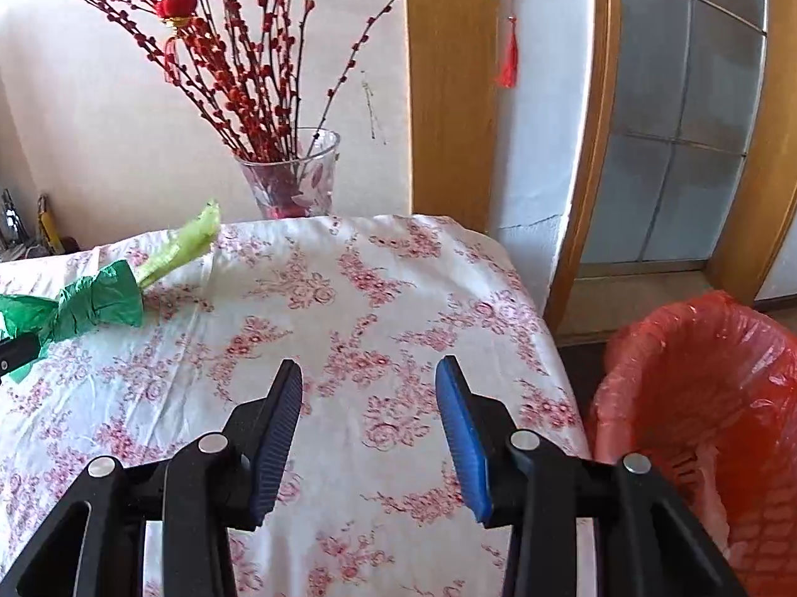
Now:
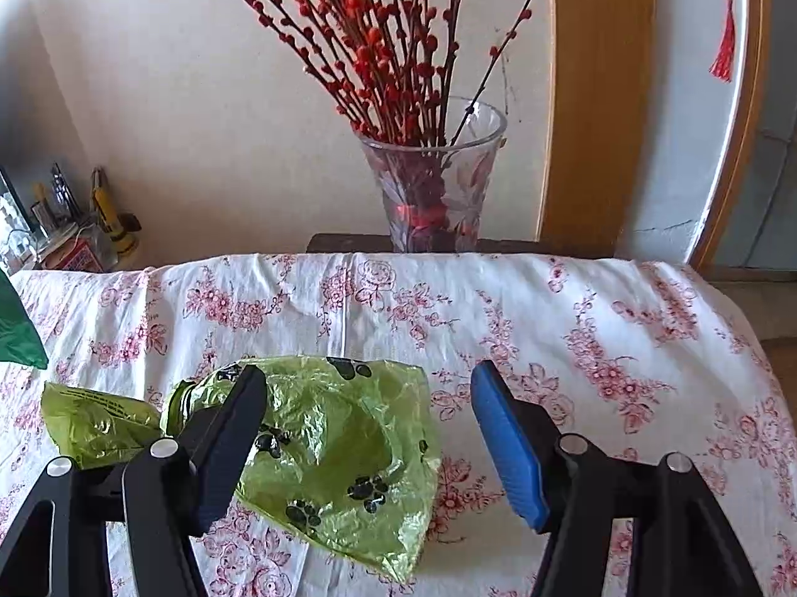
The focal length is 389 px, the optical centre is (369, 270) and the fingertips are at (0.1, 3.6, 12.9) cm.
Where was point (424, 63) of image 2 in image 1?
[278, 106]
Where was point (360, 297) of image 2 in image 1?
[219, 246]
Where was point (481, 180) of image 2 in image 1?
[323, 183]
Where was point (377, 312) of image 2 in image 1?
[230, 252]
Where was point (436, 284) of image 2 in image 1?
[262, 235]
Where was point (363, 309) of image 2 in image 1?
[222, 253]
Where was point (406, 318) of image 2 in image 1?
[244, 254]
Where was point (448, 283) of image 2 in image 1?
[269, 235]
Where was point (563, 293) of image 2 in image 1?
[338, 235]
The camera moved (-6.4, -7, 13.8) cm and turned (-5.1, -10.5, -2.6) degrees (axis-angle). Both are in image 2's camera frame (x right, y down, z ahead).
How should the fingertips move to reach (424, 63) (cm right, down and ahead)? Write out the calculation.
In image 1: (278, 106)
Lens distortion: too large to triangulate
Estimated depth: about 27.0 cm
Right of the camera: about 4.4 cm
Down from the camera: about -16.1 cm
Offset = (right, down, depth) - fingertips = (4.4, -16.1, 27.0) - (0.1, 3.6, 12.9) = (4.3, -19.7, 14.1) cm
Would the fingertips close on that exact spot? no
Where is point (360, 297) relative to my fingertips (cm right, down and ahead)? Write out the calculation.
In image 1: (219, 246)
Lens distortion: small
Without the rotation = (219, 246) rotated by (5.1, 10.5, 2.6) degrees = (297, 208)
Parallax in y = 208 - 297 = -89 px
Pixels from centre = 208 - 270 = -62 px
Depth = (focal length * move down - pixels from centre * move ahead) / parallax = (389 * (-7) - (-62) * 13.8) / (-89) = (-2723 - (-855.6)) / (-89) = -1867.4 / (-89) = 21.0 cm
Right of the camera = (x - centre x) * depth / focal length = (360 - 369) * 21.0 / 389 = -0.5 cm
Down from the camera = (y - centre y) * depth / focal length = (297 - 270) * 21.0 / 389 = 1.5 cm
Offset = (right, down, depth) - fingertips = (-0.5, 1.5, 21.0) - (0.1, 3.6, 12.9) = (-0.6, -2.1, 8.1) cm
Would the fingertips close on that exact spot? no
